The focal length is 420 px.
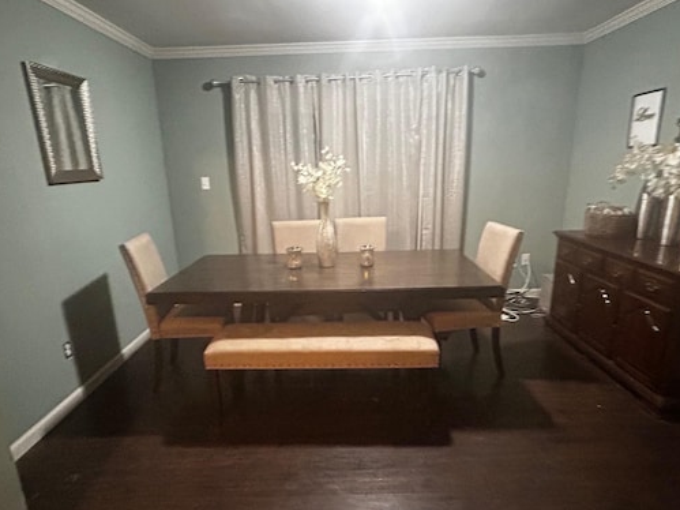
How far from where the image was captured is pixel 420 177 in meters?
3.78

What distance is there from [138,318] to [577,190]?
3822 mm

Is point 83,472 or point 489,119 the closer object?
point 83,472

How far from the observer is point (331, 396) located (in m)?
2.46

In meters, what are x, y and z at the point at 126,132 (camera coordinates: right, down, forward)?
(-1.60, -0.90, 3.25)

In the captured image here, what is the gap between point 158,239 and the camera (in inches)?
146

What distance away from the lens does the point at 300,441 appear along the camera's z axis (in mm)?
2052

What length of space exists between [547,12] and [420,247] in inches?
76.3

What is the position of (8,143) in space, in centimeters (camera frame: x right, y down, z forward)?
(-158, -53, 208)

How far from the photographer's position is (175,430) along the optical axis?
2179 mm

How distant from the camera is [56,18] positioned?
251 cm

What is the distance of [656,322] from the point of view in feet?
7.03

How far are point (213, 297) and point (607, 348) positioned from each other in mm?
2358

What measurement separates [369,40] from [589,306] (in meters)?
2.65

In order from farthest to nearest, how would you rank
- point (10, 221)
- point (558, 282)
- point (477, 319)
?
point (558, 282) → point (477, 319) → point (10, 221)

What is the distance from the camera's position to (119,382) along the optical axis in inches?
108

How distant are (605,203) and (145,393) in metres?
3.39

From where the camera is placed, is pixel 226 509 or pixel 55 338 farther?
pixel 55 338

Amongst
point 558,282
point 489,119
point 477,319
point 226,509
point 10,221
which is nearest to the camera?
point 226,509

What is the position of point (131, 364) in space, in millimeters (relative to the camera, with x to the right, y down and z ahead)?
(-1484, 787, 2976)

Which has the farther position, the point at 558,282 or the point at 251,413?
the point at 558,282

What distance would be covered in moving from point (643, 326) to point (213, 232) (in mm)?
3417

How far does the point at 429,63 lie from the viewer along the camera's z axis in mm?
3673
